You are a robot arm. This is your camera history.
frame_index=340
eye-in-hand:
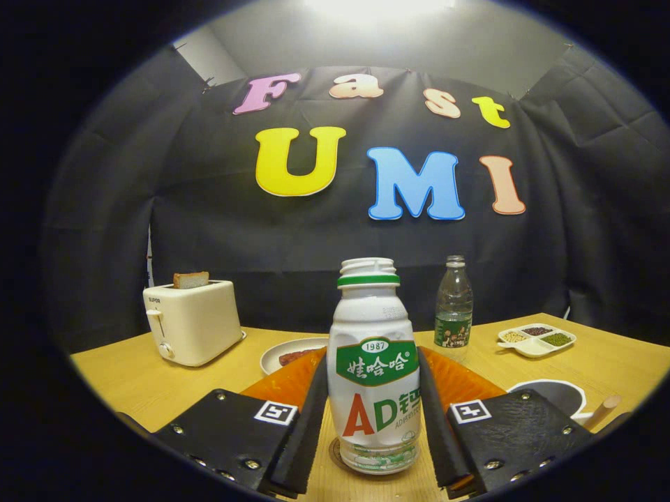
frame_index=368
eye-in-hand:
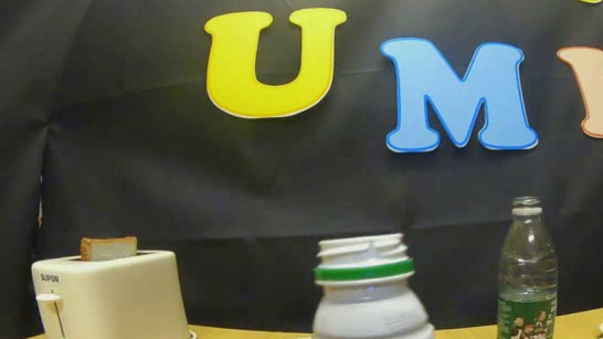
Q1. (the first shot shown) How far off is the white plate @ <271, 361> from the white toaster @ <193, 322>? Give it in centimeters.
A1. Somewhere around 17.3 centimeters.

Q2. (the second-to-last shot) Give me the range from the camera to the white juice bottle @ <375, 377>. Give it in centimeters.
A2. Roughly 9.4 centimeters from the viewpoint.

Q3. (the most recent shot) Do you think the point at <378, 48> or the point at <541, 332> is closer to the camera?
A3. Closer: the point at <541, 332>

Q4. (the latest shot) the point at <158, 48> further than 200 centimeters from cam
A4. No.

